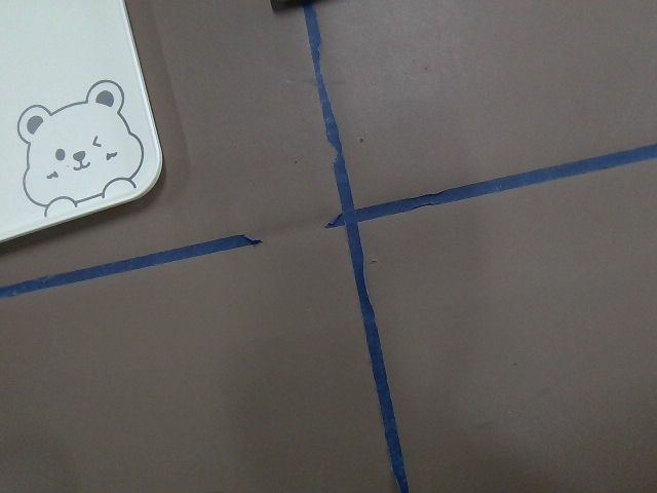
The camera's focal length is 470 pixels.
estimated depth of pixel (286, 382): 15 in.
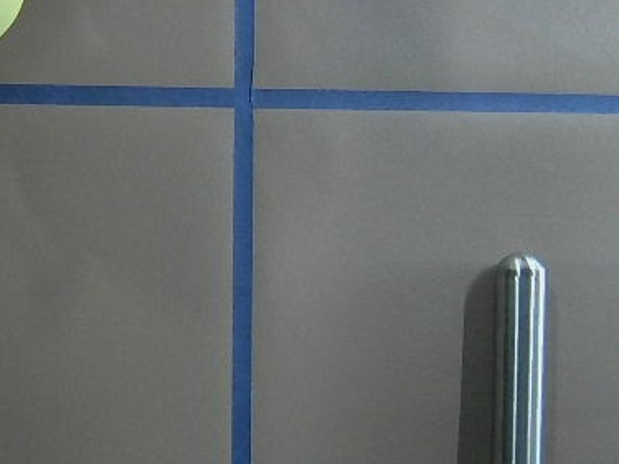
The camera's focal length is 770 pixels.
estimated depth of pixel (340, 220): 15 in.
